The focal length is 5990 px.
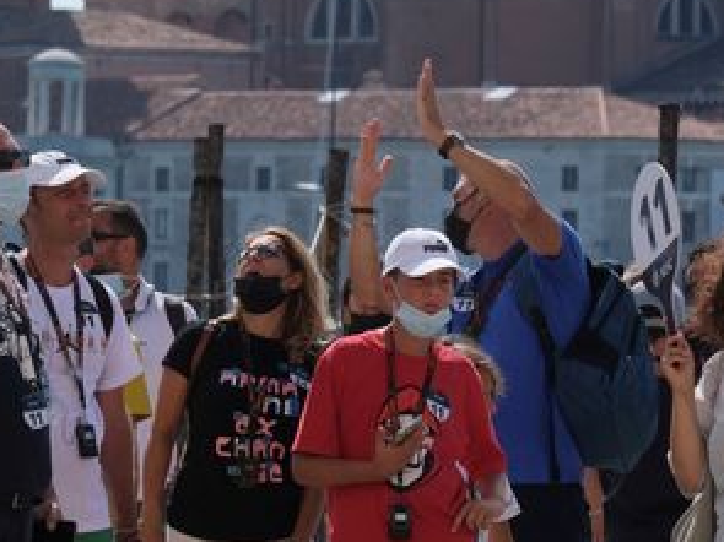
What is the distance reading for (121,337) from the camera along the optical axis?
12.7 m

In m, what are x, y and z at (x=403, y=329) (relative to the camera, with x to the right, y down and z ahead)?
(0.08, 0.12, 11.73)

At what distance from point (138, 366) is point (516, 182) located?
1.03 metres

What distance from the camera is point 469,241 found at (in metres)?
12.8

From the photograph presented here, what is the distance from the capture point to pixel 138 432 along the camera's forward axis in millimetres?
14992

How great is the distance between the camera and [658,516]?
15.0 m

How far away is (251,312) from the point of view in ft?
42.2

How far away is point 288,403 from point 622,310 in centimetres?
75

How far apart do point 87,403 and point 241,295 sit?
0.44 m

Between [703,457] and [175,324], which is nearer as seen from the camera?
[703,457]

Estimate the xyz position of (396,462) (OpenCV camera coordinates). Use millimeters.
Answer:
(67, 371, 11609)

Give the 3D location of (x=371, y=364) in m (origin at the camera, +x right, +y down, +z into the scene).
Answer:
(0.02, 0.18, 11.75)

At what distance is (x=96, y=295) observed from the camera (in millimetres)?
12652

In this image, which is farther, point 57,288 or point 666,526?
point 666,526

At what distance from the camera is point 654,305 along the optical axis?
14.5 metres

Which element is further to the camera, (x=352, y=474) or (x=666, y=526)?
(x=666, y=526)

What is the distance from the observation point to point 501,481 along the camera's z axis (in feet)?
38.8

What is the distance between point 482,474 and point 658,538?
10.5 ft

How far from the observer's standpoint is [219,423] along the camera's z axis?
12805 millimetres

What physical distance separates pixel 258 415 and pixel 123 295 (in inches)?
69.1

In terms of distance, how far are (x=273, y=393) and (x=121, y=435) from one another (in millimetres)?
394
